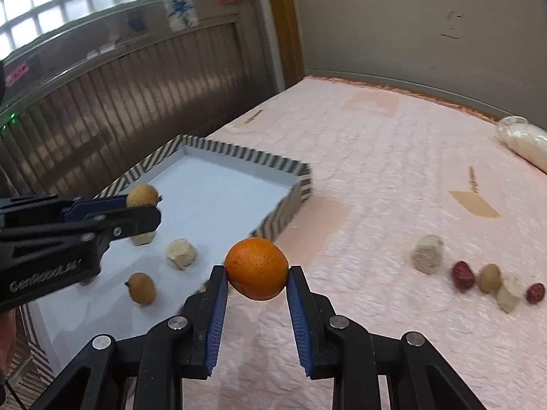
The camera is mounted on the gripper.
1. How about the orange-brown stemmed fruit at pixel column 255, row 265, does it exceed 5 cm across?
no
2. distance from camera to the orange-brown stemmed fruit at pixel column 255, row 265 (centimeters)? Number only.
11.0
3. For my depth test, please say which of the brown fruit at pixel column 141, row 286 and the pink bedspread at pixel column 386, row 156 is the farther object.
pink bedspread
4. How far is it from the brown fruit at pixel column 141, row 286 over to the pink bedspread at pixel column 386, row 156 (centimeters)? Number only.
32.7
